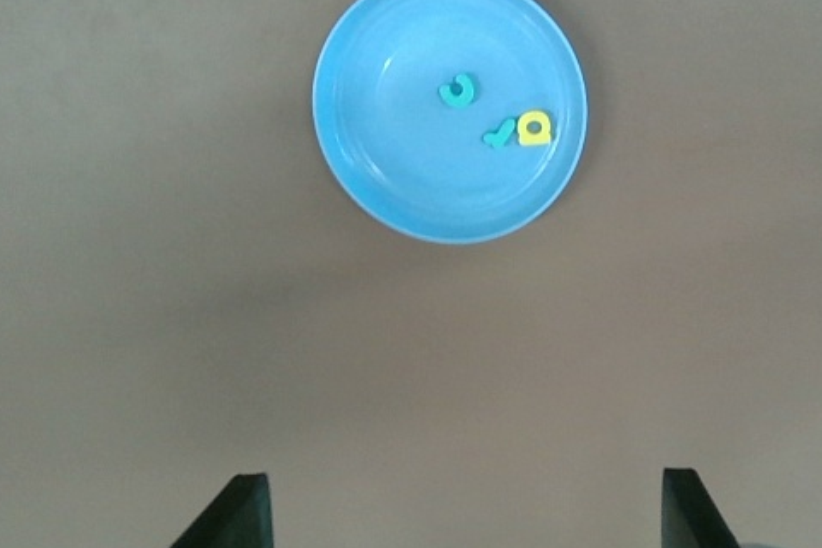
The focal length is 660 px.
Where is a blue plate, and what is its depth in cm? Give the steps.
Location: (407, 147)
Opposite edges: (313, 106), (585, 106)
Size in pixels = 585 - 313 = 272 px
Actual size ~ 19.6 cm
Depth = focal length * actual size / size in pixels = 660 * 19.6 / 272 = 47.6 cm
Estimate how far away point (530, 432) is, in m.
0.61
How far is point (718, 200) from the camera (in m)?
0.52
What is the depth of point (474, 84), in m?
0.49
